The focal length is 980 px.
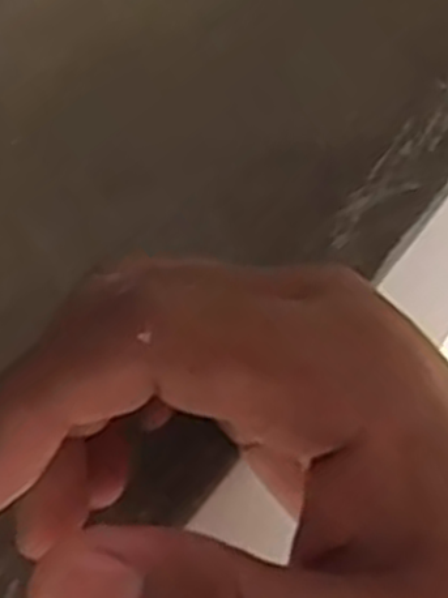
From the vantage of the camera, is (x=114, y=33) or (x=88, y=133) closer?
(x=88, y=133)

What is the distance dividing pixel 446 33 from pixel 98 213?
0.139 m

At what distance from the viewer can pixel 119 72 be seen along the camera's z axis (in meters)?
0.334

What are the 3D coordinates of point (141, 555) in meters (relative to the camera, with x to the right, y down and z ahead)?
(-0.013, 0.041, 0.166)

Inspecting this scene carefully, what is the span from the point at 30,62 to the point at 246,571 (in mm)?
227

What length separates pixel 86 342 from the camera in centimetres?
16.9

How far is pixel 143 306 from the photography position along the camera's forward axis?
0.562 ft

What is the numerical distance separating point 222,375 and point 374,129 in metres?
0.158

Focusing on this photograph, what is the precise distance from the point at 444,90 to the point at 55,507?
0.643 ft

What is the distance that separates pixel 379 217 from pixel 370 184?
1.4 centimetres

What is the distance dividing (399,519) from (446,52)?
0.642ft

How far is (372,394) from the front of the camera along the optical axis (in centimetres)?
17.7

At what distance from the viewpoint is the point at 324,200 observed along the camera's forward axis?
0.966 ft

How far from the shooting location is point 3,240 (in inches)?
11.19

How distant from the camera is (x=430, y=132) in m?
0.305

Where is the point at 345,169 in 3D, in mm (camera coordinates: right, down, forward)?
(37, -40, 300)

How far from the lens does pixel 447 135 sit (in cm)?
30.5

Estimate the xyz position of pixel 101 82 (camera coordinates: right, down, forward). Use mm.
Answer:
(-42, -74, 331)

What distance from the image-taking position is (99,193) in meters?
0.296
